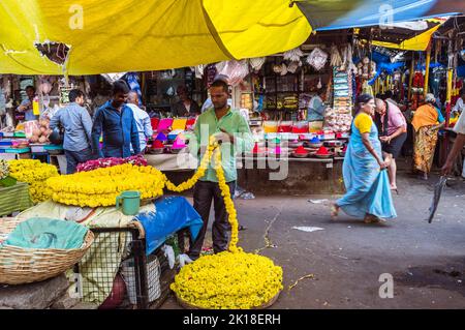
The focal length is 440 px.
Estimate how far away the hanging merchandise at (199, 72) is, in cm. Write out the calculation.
Opposite edges: (198, 64), (198, 78)
Physical size: about 29.1 cm
Size in the image = 78 - 64 = 14 px
Distance from the camera = focal length * physical size / size in the image = 440 * 29.1 / 14 = 914.6 cm
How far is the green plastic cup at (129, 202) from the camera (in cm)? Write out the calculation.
Opposite edges: (127, 190), (127, 215)
Physical size: about 19.3 cm
Size in the image = 215 - 190 = 25 px
Distance from the camera = focal length * physical size / size in the image = 440 * 19.3 / 25 = 339.7 cm
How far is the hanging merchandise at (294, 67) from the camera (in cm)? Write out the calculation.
Opposite edges: (287, 65), (301, 65)
Physical size: about 29.4 cm
Size in the image = 301 - 287 = 14 px
Distance from the camera = focal length * physical size / size in the image = 440 * 29.4 / 14 = 924.0 cm
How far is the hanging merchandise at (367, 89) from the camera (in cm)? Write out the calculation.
Opposite edges: (364, 80), (373, 96)
Physical size: about 38.7 cm
Size in the image = sqrt((373 - 364)^2 + (96 - 80)^2) = 18 px
Distance from the camera = focal length * physical size / size in the image = 440 * 38.7 / 18 = 946.0 cm
